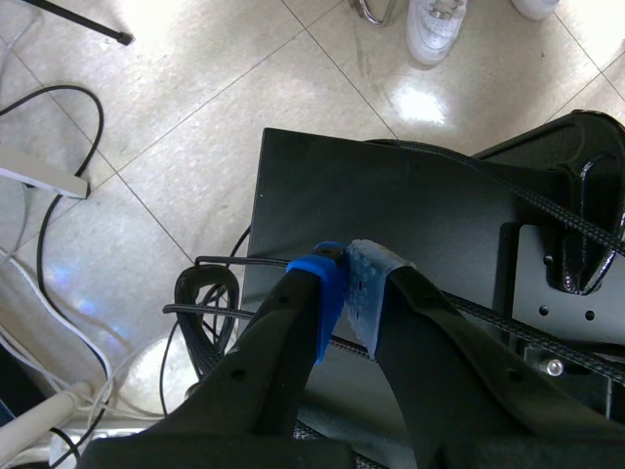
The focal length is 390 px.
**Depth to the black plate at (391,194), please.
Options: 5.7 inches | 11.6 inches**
11.6 inches

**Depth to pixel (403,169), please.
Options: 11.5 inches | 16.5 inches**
11.5 inches

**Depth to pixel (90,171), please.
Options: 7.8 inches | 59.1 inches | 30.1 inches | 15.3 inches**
30.1 inches

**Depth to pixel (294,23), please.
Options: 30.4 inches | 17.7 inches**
30.4 inches

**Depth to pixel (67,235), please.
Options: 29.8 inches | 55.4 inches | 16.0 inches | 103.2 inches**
29.8 inches

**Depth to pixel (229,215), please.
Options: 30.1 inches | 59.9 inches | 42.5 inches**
30.1 inches

